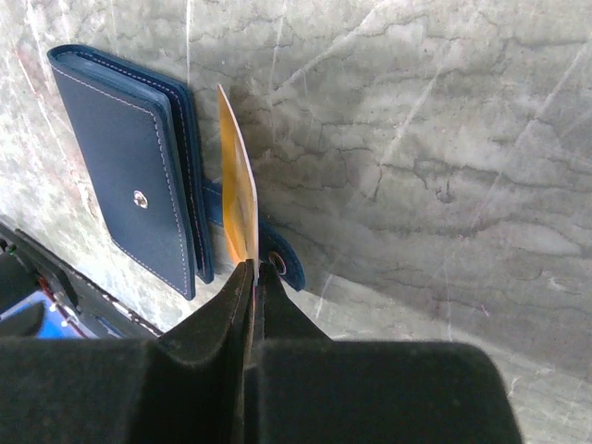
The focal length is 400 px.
Q1. I need the depth offset of pixel <99, 197> relative to pixel <162, 179>, please. Roughly is fine.
A1. 2 inches

Q2. From where the camera sits, does pixel <487, 106> lie nearer than pixel <312, 166>? Answer yes or no.
A2. yes

Q3. Can you see whether pixel <43, 187> or pixel <395, 327> is farther from the camera?
A3. pixel <43, 187>

